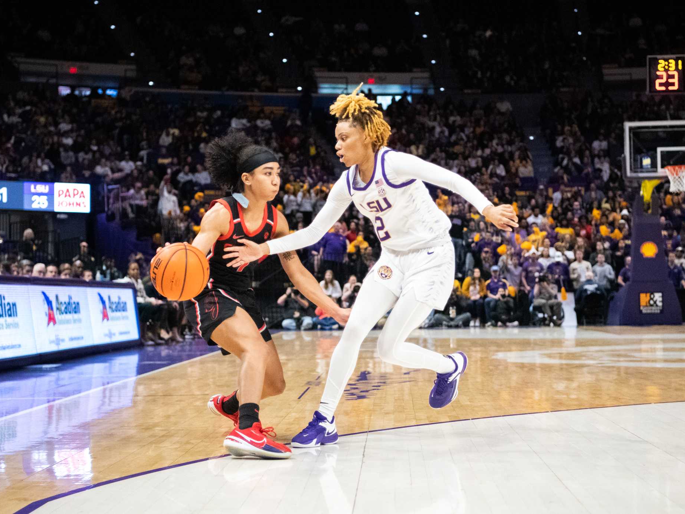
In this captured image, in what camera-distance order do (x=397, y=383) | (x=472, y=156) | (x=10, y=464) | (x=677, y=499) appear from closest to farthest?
(x=677, y=499) → (x=10, y=464) → (x=397, y=383) → (x=472, y=156)

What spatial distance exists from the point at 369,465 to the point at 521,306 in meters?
14.2

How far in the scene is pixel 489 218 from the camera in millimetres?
4114

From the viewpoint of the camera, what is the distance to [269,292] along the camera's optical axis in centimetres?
1813

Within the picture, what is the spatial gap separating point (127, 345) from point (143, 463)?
9.29 metres

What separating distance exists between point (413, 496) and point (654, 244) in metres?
15.0

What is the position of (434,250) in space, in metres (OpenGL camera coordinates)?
(0.58, 0.04, -4.76)

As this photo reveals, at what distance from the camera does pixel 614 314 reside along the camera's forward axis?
57.6ft

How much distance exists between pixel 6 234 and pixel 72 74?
10.8 metres

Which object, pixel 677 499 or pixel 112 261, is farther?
pixel 112 261

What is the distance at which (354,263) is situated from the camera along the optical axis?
1793 centimetres

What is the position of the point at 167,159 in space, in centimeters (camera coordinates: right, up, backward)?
(-539, 301, -2326)

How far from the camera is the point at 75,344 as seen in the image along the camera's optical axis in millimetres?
10670

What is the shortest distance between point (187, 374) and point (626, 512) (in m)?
6.33

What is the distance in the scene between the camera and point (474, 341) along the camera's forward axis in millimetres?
12934

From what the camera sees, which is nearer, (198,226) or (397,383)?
(397,383)

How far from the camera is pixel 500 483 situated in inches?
136

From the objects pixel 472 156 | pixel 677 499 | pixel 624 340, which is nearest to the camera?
pixel 677 499

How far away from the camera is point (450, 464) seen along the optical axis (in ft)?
12.7

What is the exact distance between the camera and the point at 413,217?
4.73 meters

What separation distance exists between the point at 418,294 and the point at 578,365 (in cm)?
483

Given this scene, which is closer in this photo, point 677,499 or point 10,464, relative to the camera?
point 677,499

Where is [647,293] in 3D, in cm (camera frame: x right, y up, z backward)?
(681, -82, -1712)
